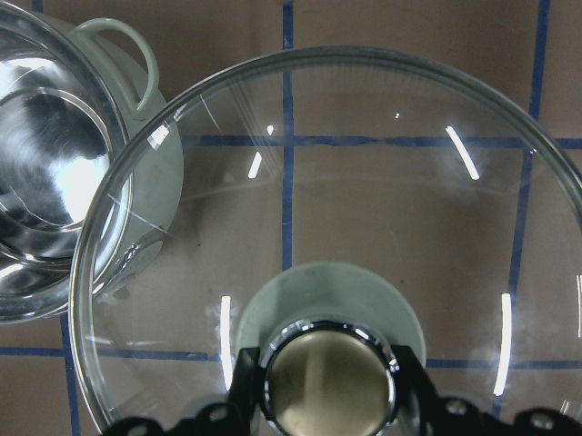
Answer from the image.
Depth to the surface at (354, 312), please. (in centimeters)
15.2 cm
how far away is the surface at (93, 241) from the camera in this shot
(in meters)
0.194 m
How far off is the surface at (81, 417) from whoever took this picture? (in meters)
0.484 m
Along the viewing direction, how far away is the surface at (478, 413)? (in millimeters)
108 mm
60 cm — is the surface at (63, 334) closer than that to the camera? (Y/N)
Y
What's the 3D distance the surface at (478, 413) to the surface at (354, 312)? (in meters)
0.054 m
